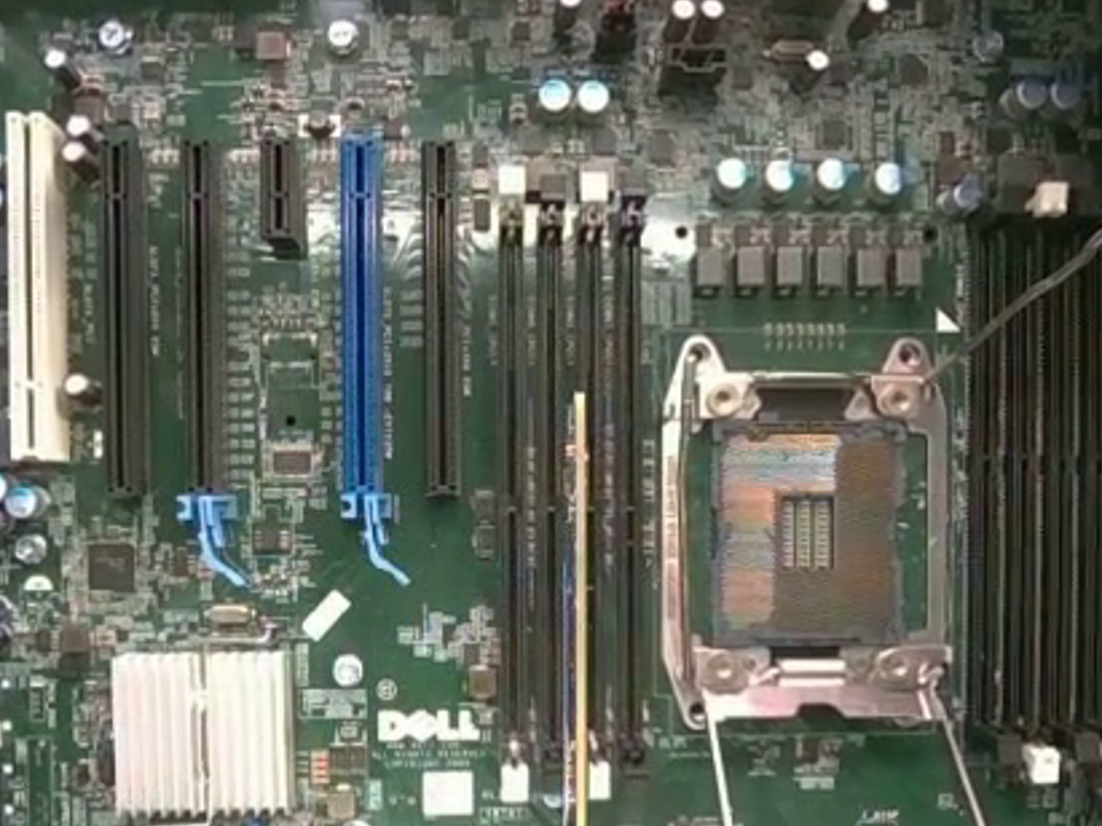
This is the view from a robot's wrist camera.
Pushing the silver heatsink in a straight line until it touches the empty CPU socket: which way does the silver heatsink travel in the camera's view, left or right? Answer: right
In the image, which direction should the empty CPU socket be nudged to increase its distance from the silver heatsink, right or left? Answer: right
